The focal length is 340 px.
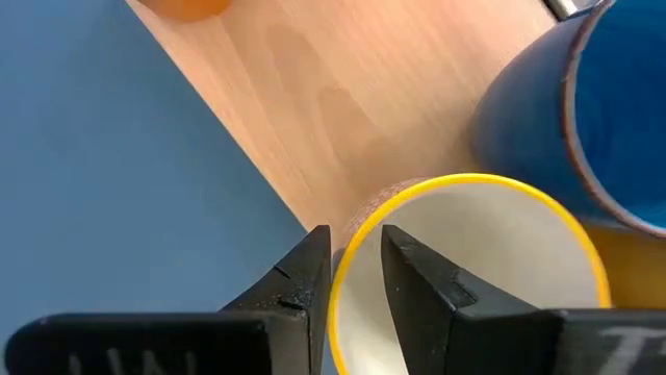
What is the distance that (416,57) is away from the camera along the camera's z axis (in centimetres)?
21.0

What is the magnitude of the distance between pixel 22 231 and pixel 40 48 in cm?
14.9

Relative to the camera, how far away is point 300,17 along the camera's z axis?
0.212 meters

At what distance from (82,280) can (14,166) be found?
4.26 inches

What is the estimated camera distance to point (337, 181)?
0.214 metres

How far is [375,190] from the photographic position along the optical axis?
0.215 meters

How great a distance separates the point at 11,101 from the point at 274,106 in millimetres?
232

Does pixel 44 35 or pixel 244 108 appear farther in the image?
pixel 44 35

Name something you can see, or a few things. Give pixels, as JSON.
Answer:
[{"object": "yellow-rimmed mug", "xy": [505, 242]}]

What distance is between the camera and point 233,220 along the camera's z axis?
270 millimetres

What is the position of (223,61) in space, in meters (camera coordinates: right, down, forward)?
(-0.069, -0.079, 0.210)

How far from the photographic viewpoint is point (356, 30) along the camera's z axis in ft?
0.688

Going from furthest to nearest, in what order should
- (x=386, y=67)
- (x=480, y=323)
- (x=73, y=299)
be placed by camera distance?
(x=73, y=299)
(x=386, y=67)
(x=480, y=323)

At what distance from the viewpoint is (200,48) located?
21.1 centimetres

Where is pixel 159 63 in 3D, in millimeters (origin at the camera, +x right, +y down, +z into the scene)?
(-142, -102, 273)

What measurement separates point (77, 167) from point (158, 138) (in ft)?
0.229

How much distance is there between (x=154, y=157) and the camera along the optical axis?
0.271 meters

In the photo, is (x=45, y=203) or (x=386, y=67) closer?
(x=386, y=67)
